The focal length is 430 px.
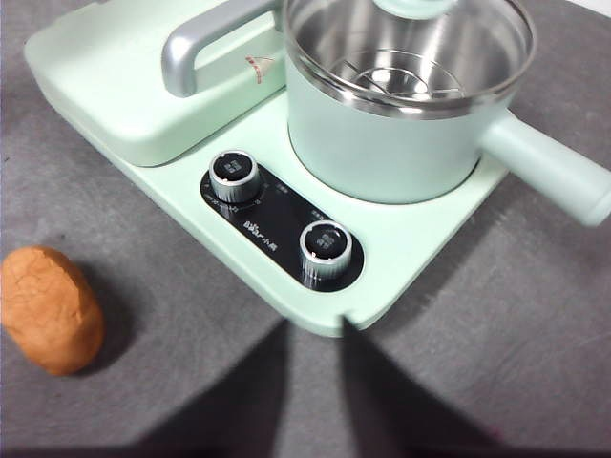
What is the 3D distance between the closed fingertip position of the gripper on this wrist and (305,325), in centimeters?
14.5

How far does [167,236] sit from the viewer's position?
351 millimetres

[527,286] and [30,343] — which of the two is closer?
[30,343]

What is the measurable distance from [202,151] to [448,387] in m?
0.24

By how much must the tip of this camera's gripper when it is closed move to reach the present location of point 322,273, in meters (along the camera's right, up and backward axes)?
(0.005, 0.001, -0.143)

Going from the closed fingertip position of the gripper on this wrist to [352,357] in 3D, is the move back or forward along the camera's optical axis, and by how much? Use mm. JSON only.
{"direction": "back", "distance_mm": 27}

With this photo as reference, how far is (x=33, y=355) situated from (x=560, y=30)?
63.3cm

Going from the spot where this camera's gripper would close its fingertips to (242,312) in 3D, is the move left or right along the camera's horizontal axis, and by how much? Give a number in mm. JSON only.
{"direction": "left", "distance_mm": 53}

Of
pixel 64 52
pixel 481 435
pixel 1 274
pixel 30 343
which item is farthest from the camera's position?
pixel 64 52

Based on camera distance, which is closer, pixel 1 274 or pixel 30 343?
pixel 30 343

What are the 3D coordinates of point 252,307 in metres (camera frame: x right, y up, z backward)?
(-0.045, -0.060, -0.319)

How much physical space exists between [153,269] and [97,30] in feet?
0.66

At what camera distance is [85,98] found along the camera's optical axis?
1.018 feet

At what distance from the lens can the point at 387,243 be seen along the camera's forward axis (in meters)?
0.29

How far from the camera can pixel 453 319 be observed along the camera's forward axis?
0.32m

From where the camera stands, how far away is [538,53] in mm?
504

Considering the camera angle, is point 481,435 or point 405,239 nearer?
point 481,435

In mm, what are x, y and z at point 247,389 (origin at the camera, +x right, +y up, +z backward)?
(-13, -31, -82)

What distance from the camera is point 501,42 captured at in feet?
0.95

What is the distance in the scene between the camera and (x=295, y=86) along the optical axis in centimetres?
27.6

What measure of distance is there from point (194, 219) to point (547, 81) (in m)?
0.41

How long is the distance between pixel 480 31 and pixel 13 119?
1.387 ft

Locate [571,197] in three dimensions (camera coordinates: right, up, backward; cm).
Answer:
(14.6, 1.7, -24.6)

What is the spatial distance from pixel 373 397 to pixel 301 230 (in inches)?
8.41

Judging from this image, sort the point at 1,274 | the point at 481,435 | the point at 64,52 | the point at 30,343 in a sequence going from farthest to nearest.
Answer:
the point at 64,52 > the point at 1,274 > the point at 30,343 > the point at 481,435

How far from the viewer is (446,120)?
0.24 metres

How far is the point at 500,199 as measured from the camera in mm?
383
